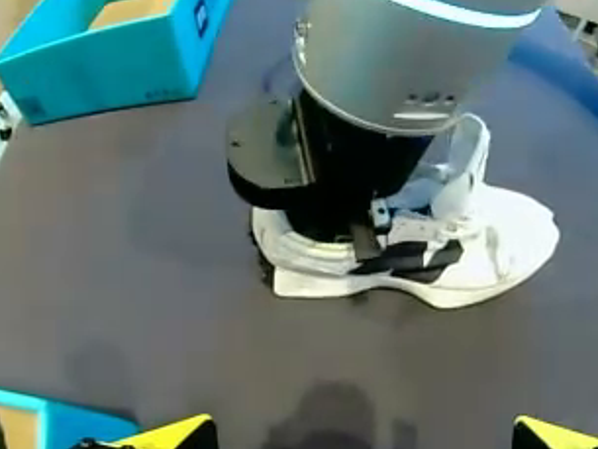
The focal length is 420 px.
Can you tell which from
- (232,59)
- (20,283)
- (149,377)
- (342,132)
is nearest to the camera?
(342,132)

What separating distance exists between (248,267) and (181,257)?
0.07m

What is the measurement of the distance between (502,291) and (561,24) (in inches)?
24.61

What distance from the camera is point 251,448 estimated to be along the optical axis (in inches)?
12.60

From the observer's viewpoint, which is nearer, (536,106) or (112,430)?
(112,430)

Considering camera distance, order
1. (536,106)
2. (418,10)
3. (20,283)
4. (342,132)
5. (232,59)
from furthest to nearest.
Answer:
(232,59)
(536,106)
(20,283)
(342,132)
(418,10)

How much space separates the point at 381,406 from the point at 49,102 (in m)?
0.60

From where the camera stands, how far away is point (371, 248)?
0.27 metres

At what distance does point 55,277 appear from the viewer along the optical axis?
421 millimetres

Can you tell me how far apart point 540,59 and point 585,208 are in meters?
0.30

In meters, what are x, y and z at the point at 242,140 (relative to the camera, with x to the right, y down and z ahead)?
(-0.035, -0.051, 0.247)

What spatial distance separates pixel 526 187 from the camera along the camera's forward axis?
0.44 metres

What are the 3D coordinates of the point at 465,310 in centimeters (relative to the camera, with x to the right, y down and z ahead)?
(15.8, 8.2, 36.7)

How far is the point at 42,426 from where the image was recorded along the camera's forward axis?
20.7 centimetres

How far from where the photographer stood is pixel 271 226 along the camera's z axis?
333mm

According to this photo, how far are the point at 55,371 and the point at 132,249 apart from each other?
0.16 meters

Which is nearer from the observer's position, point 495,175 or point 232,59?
point 495,175

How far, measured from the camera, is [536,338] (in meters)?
0.34

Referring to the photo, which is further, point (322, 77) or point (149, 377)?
point (149, 377)

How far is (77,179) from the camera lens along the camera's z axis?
0.49m

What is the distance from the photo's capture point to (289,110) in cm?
25.6

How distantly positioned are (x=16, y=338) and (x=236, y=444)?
28.9 cm

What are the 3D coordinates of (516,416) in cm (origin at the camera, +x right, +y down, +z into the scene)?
(19.4, 17.4, 31.0)
